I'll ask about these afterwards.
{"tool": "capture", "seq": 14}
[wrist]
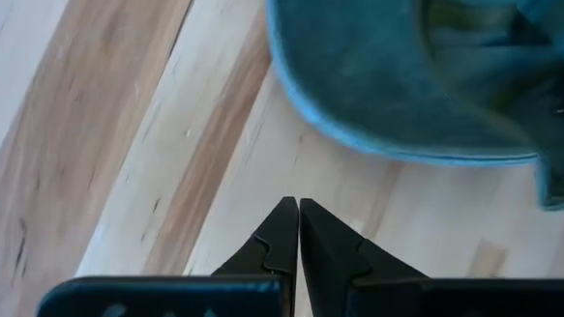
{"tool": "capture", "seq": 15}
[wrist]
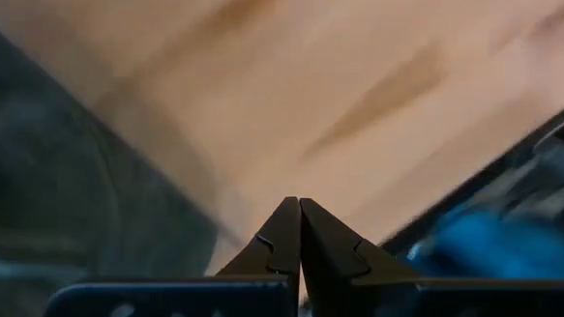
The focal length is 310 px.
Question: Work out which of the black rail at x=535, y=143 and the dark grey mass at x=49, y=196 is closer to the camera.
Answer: the dark grey mass

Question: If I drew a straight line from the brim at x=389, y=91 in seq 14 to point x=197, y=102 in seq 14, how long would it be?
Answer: approximately 10.0 centimeters

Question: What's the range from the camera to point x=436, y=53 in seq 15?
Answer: approximately 21.4 centimeters

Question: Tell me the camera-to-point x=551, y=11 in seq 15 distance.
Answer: approximately 23.0 centimeters

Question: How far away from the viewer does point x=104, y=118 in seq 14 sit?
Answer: approximately 13.1 centimeters

